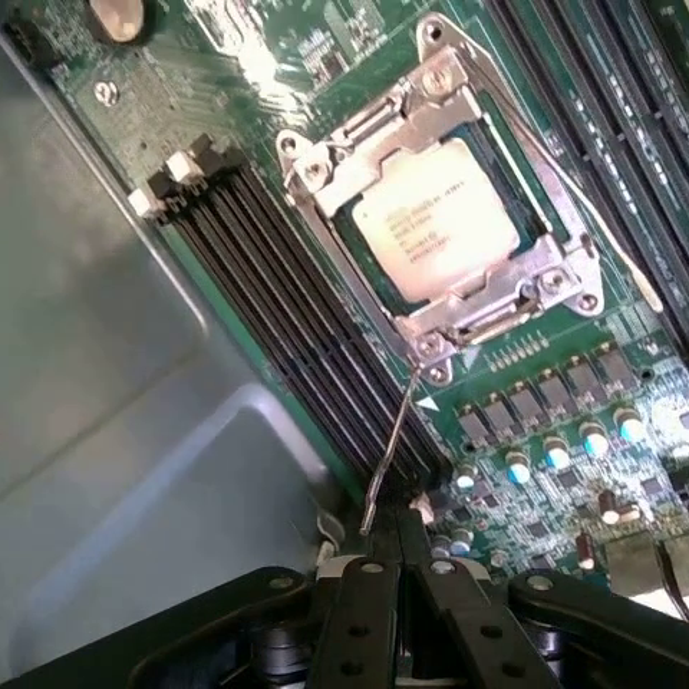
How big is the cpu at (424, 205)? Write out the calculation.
True span ≈ 4.3 cm
Edges: (396, 157), (465, 276)
Span in the image = √((465 − 396)² + (276 − 157)²) = 138 px
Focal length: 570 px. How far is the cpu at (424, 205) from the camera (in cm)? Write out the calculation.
Distance from the camera = focal length × true span / span in the image = 570 × 4.3 / 138 = 17.8 cm
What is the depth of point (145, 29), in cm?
18.5
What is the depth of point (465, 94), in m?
0.16
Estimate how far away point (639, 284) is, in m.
0.17
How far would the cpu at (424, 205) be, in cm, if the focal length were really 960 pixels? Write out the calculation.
Distance from the camera = focal length × true span / span in the image = 960 × 4.3 / 138 = 29.9 cm
